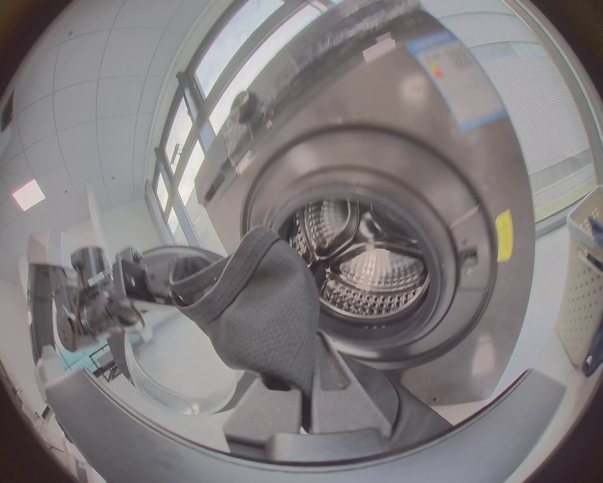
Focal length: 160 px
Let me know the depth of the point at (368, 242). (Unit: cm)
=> Approx. 49.9 cm.
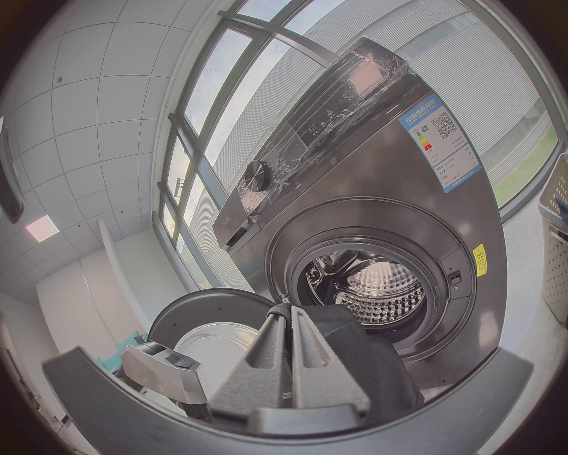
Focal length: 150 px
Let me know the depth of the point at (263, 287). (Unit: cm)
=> Approx. 42.3 cm.
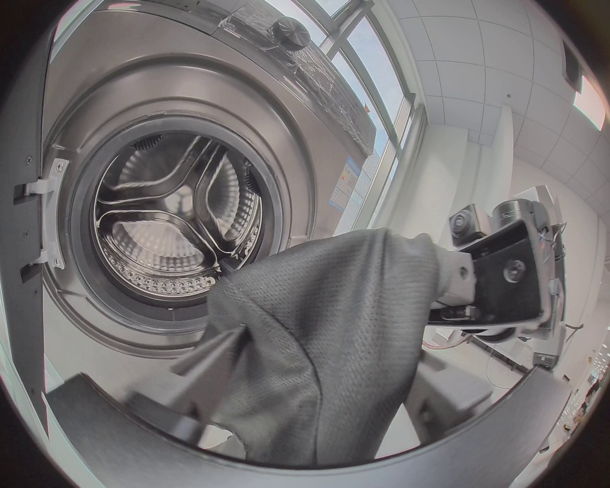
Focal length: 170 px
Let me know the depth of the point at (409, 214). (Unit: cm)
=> Approx. 209.0 cm.
